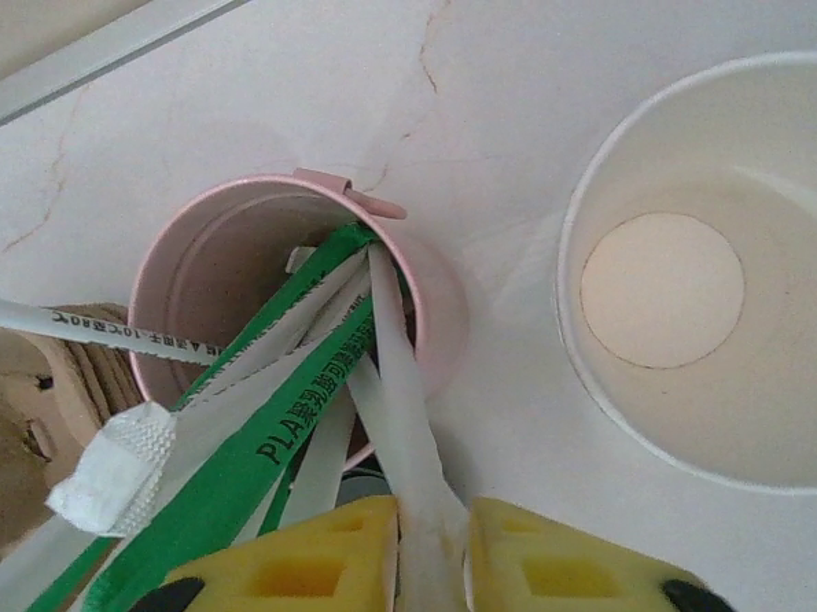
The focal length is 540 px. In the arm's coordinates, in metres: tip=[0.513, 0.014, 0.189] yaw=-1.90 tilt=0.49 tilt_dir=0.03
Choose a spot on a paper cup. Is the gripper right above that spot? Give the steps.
Paper cup: at (713, 271)
Where the gripper would land: (433, 522)
Offset right in the image ≈ 0.084 m
Offset up in the image ≈ 0.056 m
Image right, in the arm's axes = (cos(yaw), sin(yaw)) = (cos(-1.90), sin(-1.90)) = (-0.323, -0.946)
Image up, in the arm's axes = (-sin(yaw), cos(yaw)) = (0.946, -0.323)
Move = offset right × image right + offset up × image up = 0.084 × (-0.323, -0.946) + 0.056 × (0.946, -0.323) = (0.026, -0.098) m
Goal = tip + move = (0.513, 0.014) + (0.026, -0.098) = (0.539, -0.084) m
Length of the move = √(0.026² + (-0.098)²) = 0.101 m
Lined up (within 0.02 m)? 0.101 ≥ 0.02, so no
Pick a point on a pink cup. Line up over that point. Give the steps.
Pink cup: at (213, 266)
Where the gripper would land: (433, 522)
Offset right in the image ≈ -0.097 m
Offset up in the image ≈ 0.055 m
Image right, in the arm's axes = (cos(yaw), sin(yaw)) = (cos(-1.90), sin(-1.90)) = (-0.323, -0.946)
Image up, in the arm's axes = (-sin(yaw), cos(yaw)) = (0.946, -0.323)
Move = offset right × image right + offset up × image up = -0.097 × (-0.323, -0.946) + 0.055 × (0.946, -0.323) = (0.083, 0.074) m
Goal = tip + move = (0.513, 0.014) + (0.083, 0.074) = (0.596, 0.088) m
Length of the move = √(0.083² + 0.074²) = 0.111 m
Lined up before the move (within 0.02 m)? 0.111 ≥ 0.02, so no
